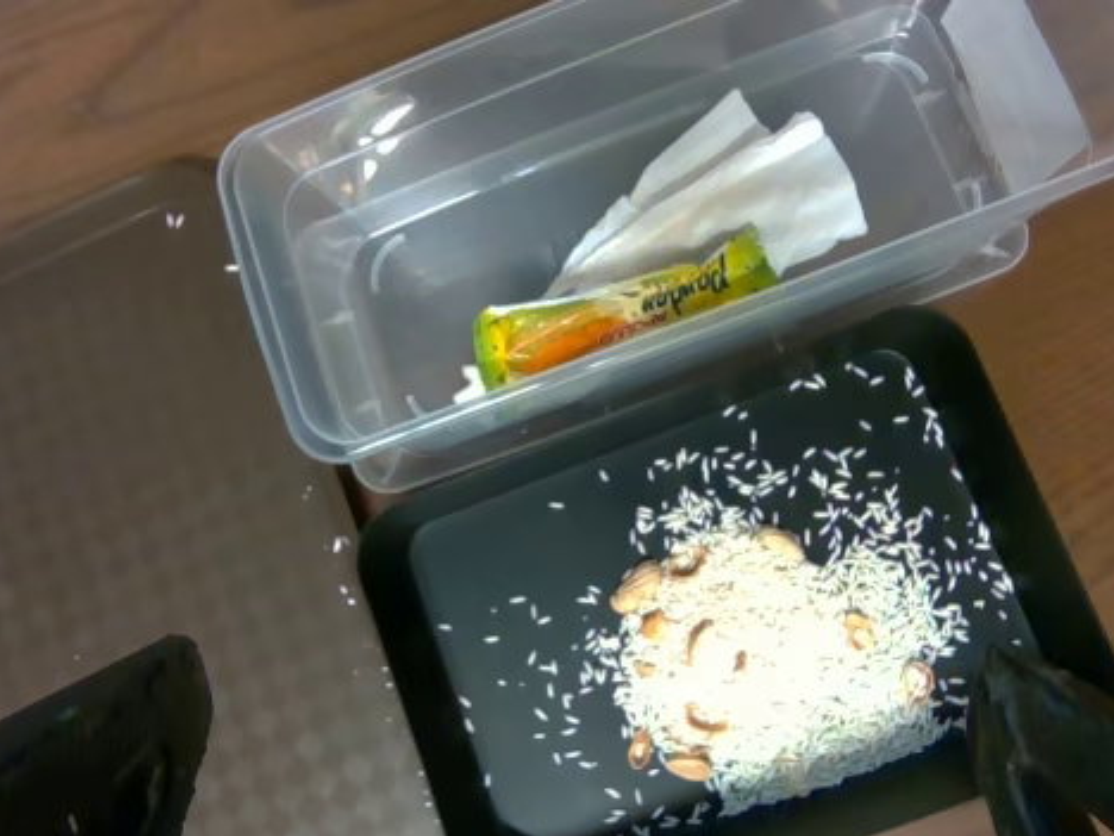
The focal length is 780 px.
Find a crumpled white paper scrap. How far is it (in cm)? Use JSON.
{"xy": [741, 177], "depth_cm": 33.9}
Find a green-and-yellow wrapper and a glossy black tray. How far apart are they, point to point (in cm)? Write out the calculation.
Green-and-yellow wrapper: pixel (634, 306), depth ≈ 33.2 cm
Glossy black tray: pixel (470, 599), depth ≈ 35.3 cm
Difference across the image ≈ 15.0 cm
Depth difference = 35.3 - 33.2 = 2.1 cm
Distance = √(difference across the image² + depth difference²) = √(15.0² + 2.1²) = 15.1 cm
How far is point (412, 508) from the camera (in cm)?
35.8
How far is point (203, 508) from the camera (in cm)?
37.5
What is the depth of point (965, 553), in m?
0.33
